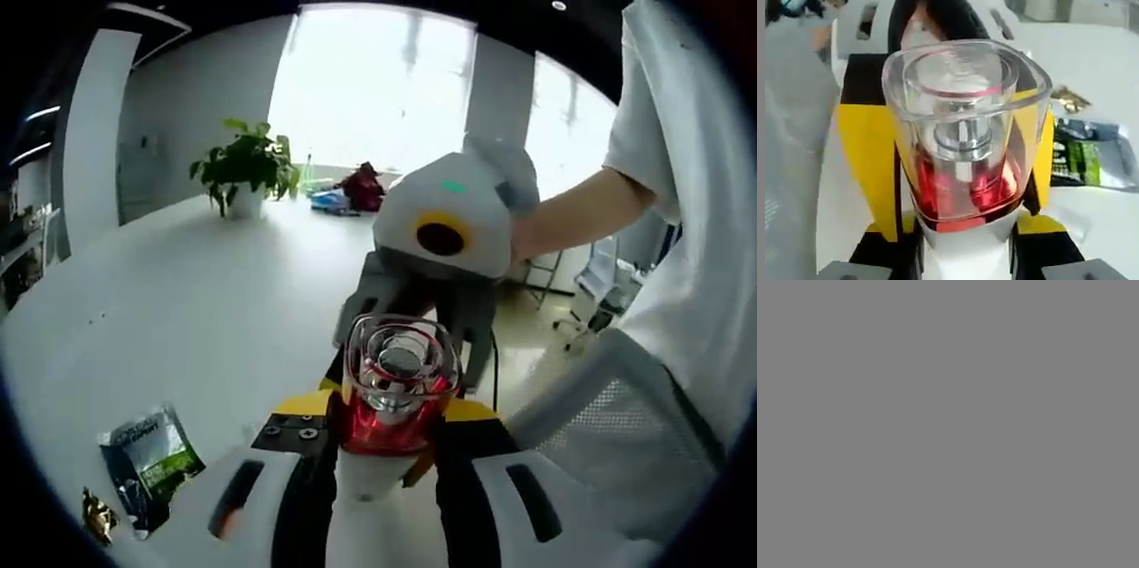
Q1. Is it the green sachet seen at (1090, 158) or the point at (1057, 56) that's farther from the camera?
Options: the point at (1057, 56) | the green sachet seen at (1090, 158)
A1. the point at (1057, 56)

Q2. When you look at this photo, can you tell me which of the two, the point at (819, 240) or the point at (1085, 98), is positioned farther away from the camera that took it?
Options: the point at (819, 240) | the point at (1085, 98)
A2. the point at (1085, 98)

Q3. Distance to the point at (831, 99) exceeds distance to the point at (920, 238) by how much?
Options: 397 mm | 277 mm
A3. 277 mm

